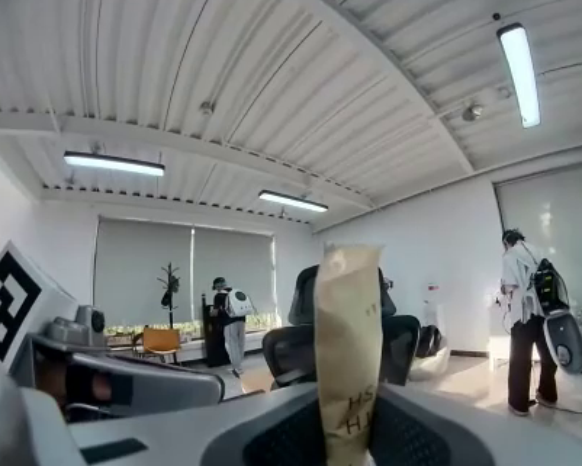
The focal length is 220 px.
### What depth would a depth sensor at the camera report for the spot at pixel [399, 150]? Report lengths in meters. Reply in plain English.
The estimated depth of the spot at pixel [399, 150] from the camera is 2.60 meters.

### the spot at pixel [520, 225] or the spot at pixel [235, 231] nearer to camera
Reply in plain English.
Of the spot at pixel [520, 225] and the spot at pixel [235, 231], nearest the camera position is the spot at pixel [520, 225].

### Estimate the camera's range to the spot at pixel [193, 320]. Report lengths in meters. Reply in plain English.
The estimated depth of the spot at pixel [193, 320] from the camera is 3.90 meters.

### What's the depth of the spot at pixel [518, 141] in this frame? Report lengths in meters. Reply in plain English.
The spot at pixel [518, 141] appears at a camera distance of 1.83 meters.

